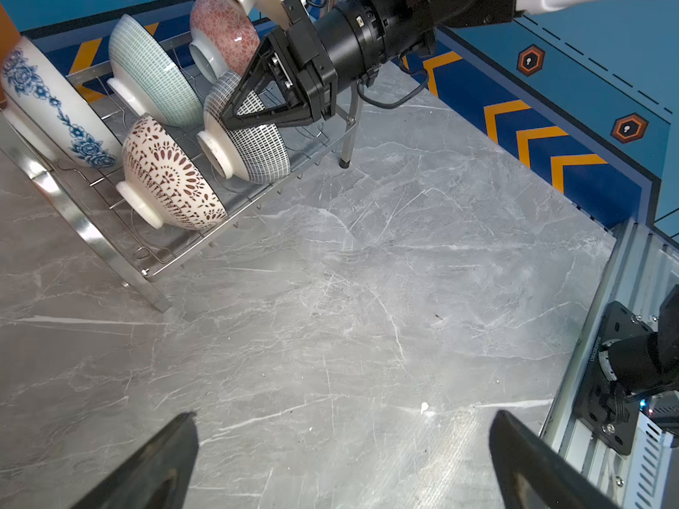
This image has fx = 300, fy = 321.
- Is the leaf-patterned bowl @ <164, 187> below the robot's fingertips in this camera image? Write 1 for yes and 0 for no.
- 0
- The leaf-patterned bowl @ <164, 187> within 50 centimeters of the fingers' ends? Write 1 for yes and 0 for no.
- 1
